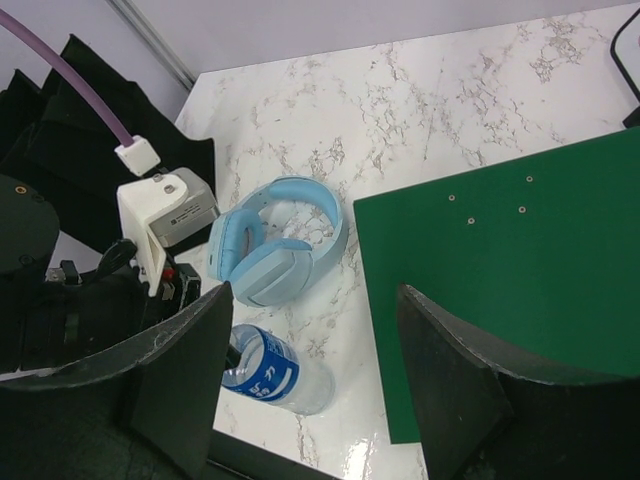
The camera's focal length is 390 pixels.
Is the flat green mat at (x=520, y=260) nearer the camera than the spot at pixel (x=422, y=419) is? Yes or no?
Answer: no
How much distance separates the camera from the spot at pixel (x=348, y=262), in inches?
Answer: 21.6in
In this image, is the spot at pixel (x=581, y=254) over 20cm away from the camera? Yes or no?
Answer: yes
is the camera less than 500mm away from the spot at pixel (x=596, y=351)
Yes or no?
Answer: yes
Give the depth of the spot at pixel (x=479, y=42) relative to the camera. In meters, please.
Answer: 0.636m
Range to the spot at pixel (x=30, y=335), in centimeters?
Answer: 20.6cm
